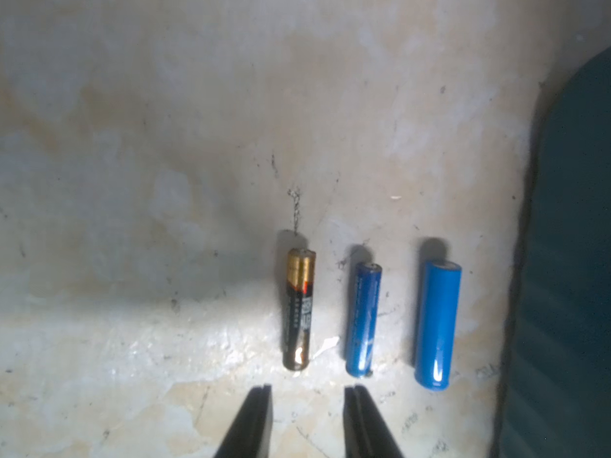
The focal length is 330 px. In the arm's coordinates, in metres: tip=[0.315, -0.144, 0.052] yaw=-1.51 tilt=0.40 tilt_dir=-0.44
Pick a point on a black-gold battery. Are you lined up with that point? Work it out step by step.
Black-gold battery: pixel (300, 310)
Where the gripper would land: (303, 348)
Offset right in the picture ≈ -0.001 m
Offset up in the picture ≈ 0.015 m
Picture right, in the arm's axes = (cos(yaw), sin(yaw)) = (cos(-1.51), sin(-1.51)) = (0.061, -0.998)
Picture up, in the arm's axes = (-sin(yaw), cos(yaw)) = (0.998, 0.061)
Move = offset right · picture right + offset up · picture up = -0.001 · (0.061, -0.998) + 0.015 · (0.998, 0.061) = (0.015, 0.002) m
New position = tip + move = (0.315, -0.144) + (0.015, 0.002) = (0.330, -0.142) m
Distance to move = √(0.015² + 0.002²) = 0.015 m
Lined up (within 0.02 m)? 0.015 < 0.02, so yes
